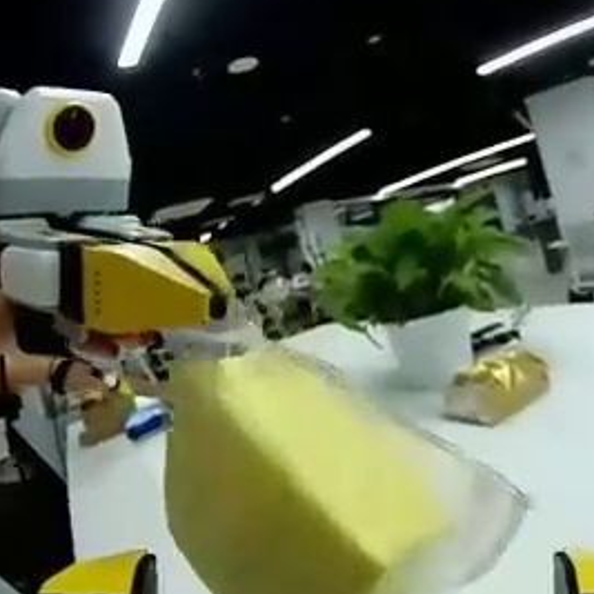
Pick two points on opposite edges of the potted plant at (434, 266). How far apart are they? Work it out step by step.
Physical size ≈ 27.9 cm
Opposite edges: (383, 328), (484, 207)
Size in the image = √((484 − 383)² + (328 − 207)²) = 158 px
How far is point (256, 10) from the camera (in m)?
2.592
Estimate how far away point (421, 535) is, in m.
0.093
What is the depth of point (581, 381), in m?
0.647
